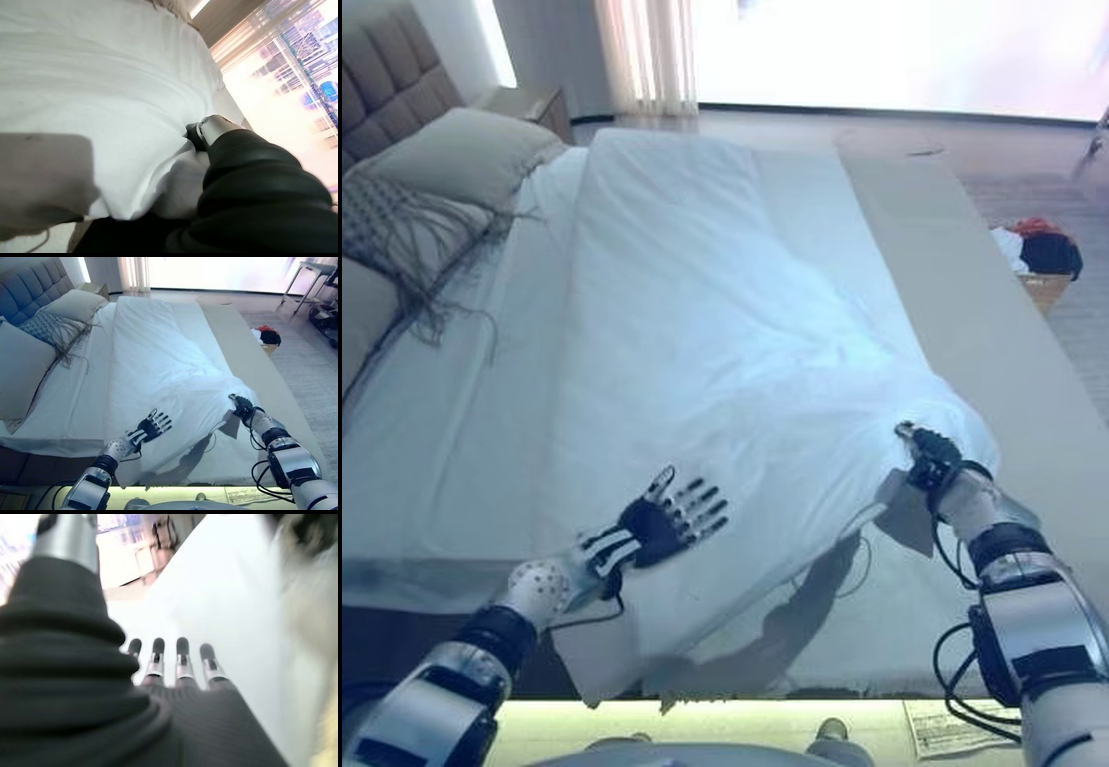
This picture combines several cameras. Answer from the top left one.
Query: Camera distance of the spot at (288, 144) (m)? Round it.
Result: 2.86
